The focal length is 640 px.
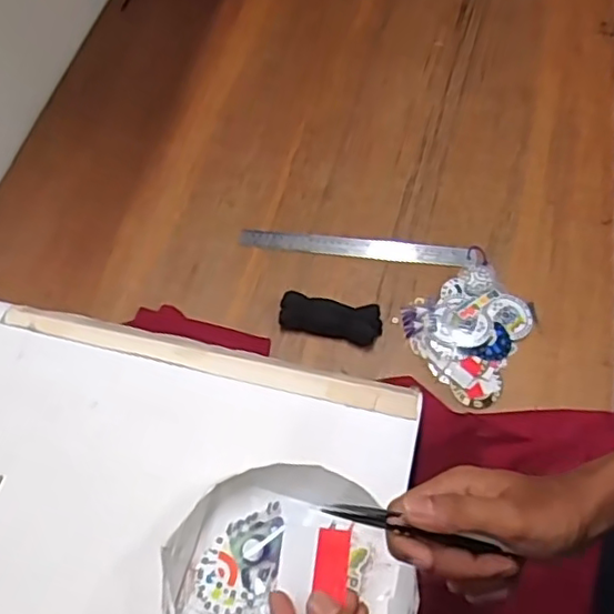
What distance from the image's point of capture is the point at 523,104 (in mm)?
1012

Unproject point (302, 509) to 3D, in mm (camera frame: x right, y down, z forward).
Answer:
(-2, 173, 580)

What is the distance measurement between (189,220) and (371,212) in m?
0.261

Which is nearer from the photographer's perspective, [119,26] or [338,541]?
[338,541]

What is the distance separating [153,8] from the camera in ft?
3.540

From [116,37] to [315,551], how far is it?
97.1 centimetres

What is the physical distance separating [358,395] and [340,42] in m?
0.685

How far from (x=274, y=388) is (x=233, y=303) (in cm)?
24.7

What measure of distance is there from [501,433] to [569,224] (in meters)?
0.323

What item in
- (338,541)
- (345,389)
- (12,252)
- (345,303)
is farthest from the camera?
(12,252)

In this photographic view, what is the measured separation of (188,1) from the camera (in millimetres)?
1056

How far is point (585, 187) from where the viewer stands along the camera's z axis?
0.885 m

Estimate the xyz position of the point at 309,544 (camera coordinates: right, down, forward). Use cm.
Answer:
(0.3, 13.3, 38.1)

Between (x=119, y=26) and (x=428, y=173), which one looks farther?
(x=119, y=26)

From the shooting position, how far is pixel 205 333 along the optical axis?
853 mm

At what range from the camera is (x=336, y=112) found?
987 mm

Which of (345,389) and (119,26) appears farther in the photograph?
(119,26)

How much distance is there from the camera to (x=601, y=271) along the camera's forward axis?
83.6 centimetres

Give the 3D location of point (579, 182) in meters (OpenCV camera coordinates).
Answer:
(0.395, -0.181, 0.888)

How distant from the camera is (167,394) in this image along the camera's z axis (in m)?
0.643

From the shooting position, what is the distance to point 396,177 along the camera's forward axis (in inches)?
36.67

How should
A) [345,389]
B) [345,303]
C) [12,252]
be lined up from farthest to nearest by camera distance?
[12,252] > [345,303] > [345,389]

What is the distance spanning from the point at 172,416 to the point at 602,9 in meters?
1.118
